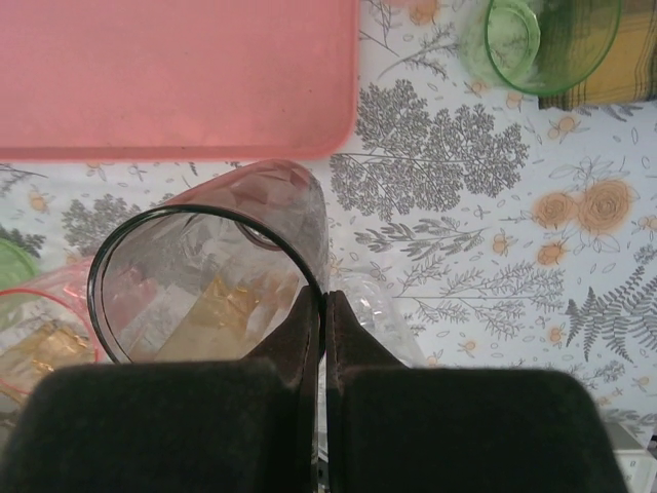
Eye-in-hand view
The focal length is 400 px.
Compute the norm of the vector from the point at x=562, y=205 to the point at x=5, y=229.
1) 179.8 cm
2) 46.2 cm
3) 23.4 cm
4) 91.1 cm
2

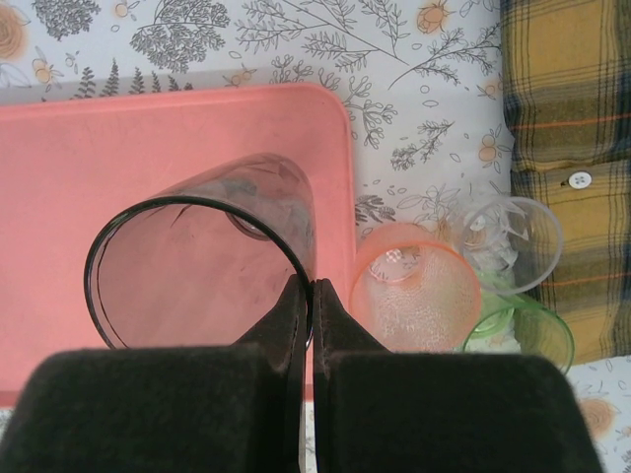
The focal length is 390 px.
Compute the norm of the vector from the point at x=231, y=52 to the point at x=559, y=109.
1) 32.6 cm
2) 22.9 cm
2

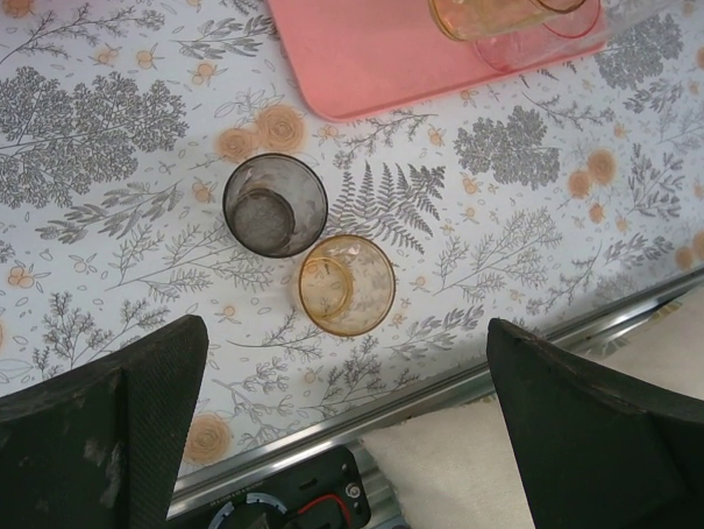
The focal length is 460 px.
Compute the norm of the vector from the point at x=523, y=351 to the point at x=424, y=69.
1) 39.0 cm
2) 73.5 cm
1

